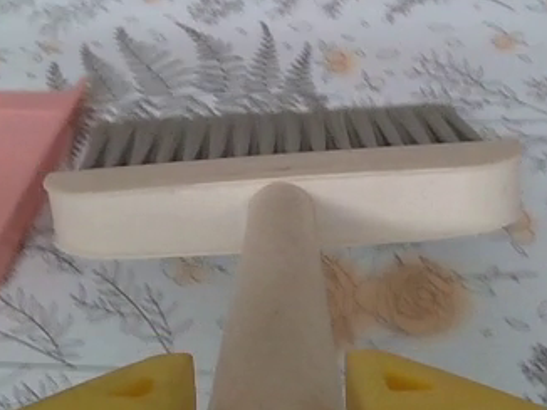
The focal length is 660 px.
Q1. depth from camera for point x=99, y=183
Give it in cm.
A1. It's roughly 20.5 centimeters from the lens.

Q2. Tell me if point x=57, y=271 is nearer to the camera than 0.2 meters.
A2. No

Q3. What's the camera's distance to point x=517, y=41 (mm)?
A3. 304 millimeters or so.

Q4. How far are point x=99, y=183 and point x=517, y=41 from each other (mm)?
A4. Close to 209 millimeters.

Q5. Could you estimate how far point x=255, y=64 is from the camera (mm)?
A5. It's about 304 millimeters away.

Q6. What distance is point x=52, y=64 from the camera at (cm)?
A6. 31.1 centimeters, roughly.

